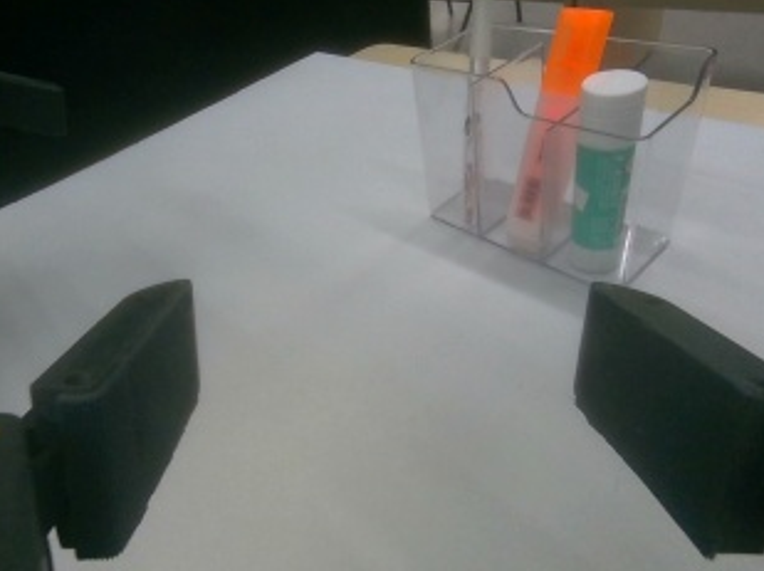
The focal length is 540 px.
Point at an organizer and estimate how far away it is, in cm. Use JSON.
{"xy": [485, 122], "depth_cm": 26.7}
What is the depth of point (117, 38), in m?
0.768
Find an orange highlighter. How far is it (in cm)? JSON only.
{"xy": [584, 23], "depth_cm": 25.4}
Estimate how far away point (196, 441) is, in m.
0.250
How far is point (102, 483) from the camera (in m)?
0.065
